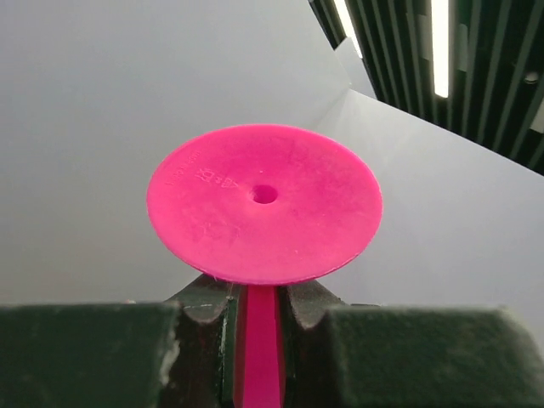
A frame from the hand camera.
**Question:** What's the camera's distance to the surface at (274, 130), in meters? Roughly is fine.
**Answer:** 0.13m

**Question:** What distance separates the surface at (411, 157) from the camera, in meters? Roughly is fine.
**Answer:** 0.75m

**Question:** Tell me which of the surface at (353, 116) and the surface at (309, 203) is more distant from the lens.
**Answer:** the surface at (353, 116)

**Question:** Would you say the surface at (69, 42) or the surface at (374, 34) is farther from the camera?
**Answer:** the surface at (374, 34)

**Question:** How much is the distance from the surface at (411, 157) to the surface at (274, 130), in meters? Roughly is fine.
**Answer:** 0.71m

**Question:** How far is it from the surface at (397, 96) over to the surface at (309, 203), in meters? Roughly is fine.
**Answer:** 4.32m

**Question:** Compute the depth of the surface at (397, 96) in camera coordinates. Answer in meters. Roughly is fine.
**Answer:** 3.92m

